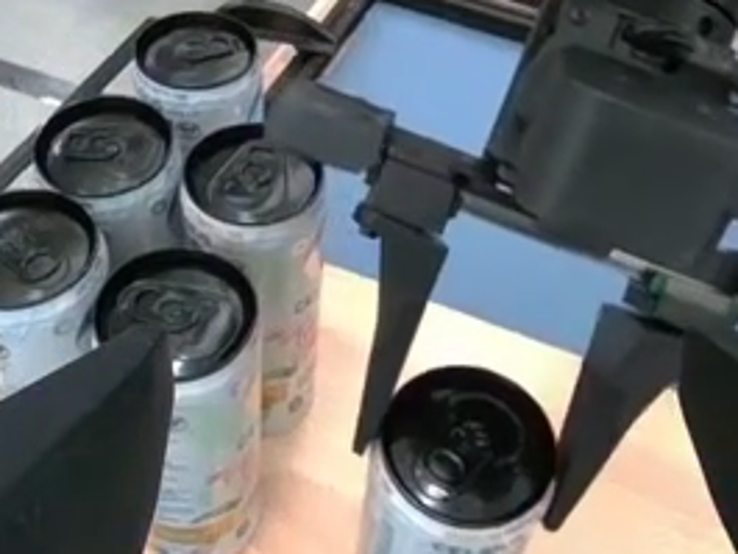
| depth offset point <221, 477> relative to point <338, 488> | -8.8 cm |
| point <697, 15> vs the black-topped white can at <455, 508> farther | the black-topped white can at <455, 508> |
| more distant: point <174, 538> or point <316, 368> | point <316, 368> |
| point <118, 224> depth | 34.4 cm |
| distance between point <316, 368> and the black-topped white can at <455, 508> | 20.6 cm |
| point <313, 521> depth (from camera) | 42.1 cm |
